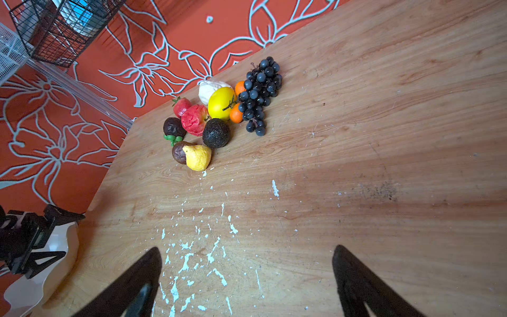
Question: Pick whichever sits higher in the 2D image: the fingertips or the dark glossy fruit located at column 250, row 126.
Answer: In the 2D image, the dark glossy fruit located at column 250, row 126 appears higher than the fingertips.

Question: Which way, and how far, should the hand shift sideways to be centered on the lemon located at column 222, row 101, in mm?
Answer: My estimate is 51 mm left.

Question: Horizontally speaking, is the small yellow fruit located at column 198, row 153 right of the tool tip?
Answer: no

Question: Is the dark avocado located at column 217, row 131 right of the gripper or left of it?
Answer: Looks like left.

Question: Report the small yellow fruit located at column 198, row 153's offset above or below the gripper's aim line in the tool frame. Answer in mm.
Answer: The up/down move of the end effector in its own frame that lines it up with the small yellow fruit located at column 198, row 153 is 80 mm down.

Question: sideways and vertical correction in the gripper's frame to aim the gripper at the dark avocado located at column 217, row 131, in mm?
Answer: Aligning the claw with the dark avocado located at column 217, row 131 in gripper coordinates takes 57 mm left and 37 mm down.

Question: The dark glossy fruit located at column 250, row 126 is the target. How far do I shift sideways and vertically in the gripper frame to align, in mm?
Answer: To center the dark glossy fruit located at column 250, row 126 on the tool axis, the gripper moves 11 mm right and 24 mm down.

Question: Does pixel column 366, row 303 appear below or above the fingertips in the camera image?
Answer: In the camera image, pixel column 366, row 303 is below the fingertips.

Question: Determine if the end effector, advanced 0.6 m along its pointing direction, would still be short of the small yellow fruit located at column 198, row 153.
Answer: no

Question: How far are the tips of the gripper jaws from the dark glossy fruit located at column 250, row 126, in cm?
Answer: About 27.0 cm from the dark glossy fruit located at column 250, row 126.

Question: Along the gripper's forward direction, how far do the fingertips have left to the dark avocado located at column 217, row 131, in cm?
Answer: Close to 27.7 cm.

